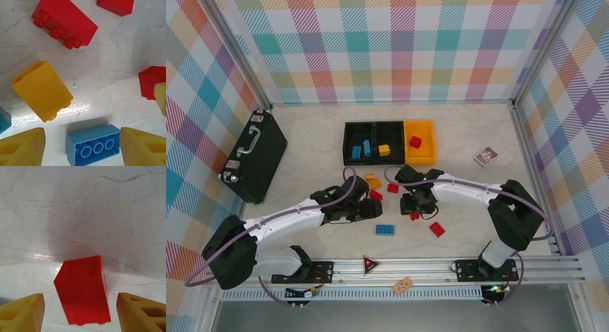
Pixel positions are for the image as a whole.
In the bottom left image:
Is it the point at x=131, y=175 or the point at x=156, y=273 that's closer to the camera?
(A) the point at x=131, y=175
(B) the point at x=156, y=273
(A)
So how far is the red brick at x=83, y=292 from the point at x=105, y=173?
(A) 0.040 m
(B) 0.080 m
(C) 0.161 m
(B)
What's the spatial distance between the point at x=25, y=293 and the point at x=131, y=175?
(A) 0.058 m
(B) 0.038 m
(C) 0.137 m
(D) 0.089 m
(C)
